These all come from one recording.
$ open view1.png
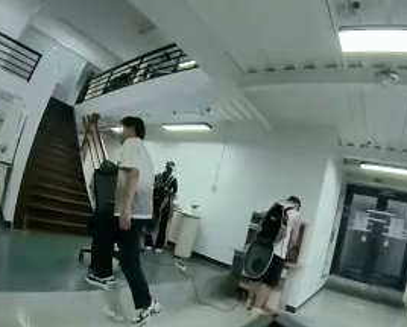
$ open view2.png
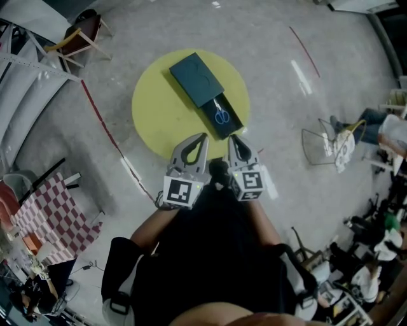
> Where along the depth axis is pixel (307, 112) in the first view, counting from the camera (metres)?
2.89 meters
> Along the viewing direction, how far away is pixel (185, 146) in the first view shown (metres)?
4.61 meters
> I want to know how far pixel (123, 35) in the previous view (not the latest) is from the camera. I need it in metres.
5.77 meters
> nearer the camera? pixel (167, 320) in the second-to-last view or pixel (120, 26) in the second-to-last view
pixel (167, 320) in the second-to-last view
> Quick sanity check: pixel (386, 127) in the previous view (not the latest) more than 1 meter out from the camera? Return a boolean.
true
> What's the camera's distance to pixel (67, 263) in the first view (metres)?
2.03 meters
